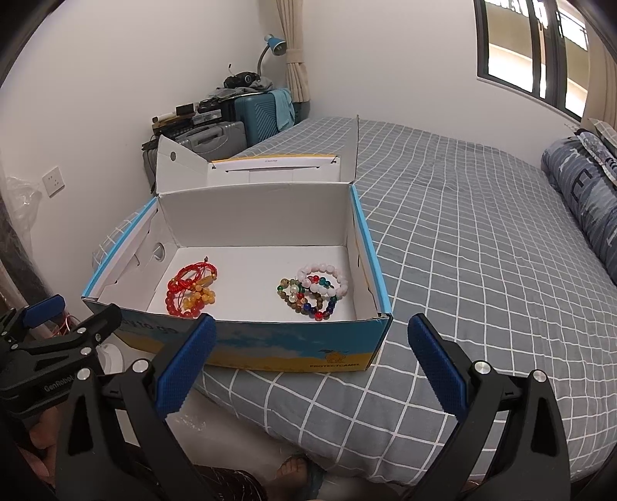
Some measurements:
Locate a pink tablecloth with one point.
I can't answer that: there isn't a pink tablecloth in the photo.
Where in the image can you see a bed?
(443,239)
